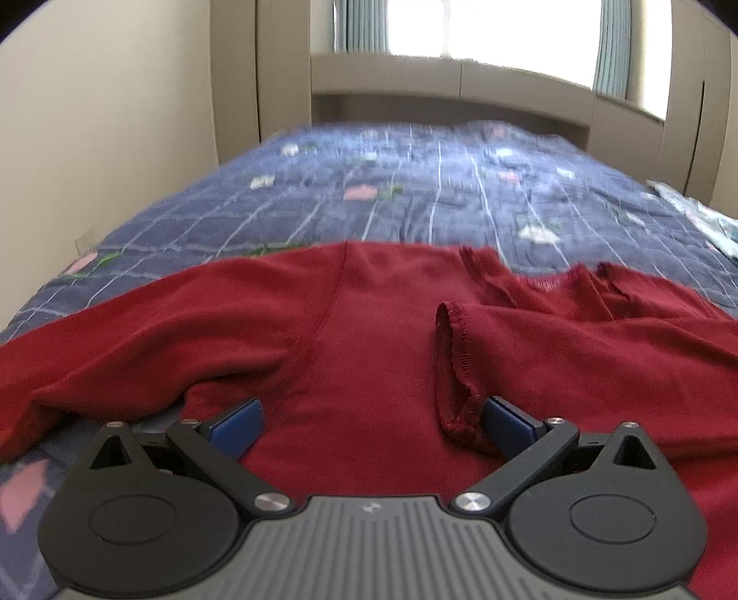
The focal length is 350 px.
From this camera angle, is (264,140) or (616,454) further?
(264,140)

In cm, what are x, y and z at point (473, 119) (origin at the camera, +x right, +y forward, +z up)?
(49.9, 144.0, 100.2)

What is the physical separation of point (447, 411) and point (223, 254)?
0.855 ft

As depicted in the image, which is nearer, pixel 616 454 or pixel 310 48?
pixel 616 454

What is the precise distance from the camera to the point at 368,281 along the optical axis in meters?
0.243

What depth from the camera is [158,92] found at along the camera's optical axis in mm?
1015

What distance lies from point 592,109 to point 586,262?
1539mm

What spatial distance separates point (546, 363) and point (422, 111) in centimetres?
170.1

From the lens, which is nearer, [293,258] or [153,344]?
[153,344]

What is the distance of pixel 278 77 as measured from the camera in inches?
50.94

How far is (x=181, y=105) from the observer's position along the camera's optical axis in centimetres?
119.1

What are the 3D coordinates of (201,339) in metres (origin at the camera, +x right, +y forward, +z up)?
(-0.100, 0.183, -0.010)

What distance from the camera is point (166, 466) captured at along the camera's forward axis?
0.081 m

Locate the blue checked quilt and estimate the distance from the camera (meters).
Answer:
[414, 184], 0.494 meters

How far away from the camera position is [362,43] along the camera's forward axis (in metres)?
1.469

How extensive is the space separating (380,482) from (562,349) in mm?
122

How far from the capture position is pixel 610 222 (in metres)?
0.411

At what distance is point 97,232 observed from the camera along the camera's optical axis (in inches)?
36.18
